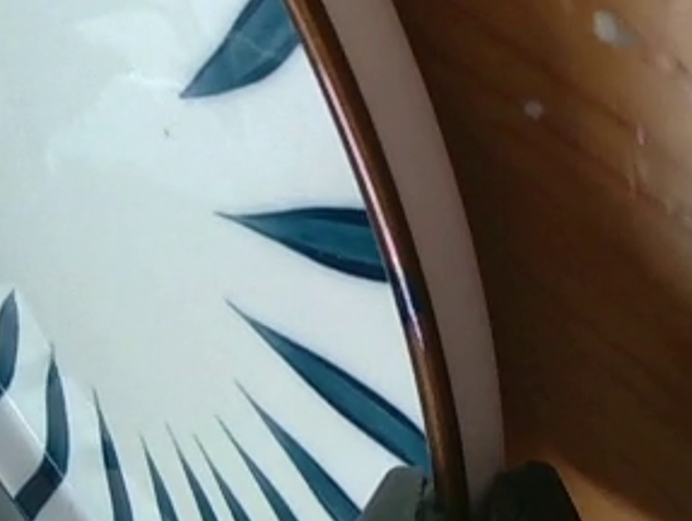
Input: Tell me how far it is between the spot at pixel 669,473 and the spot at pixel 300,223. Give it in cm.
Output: 4.8 cm
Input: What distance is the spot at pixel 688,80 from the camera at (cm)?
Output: 6.9 cm
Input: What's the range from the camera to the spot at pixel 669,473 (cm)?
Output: 9.2 cm
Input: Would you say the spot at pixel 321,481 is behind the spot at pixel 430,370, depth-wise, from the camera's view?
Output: Yes
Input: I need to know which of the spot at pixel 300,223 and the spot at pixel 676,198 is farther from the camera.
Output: The spot at pixel 300,223
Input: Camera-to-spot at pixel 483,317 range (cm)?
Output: 8.3 cm
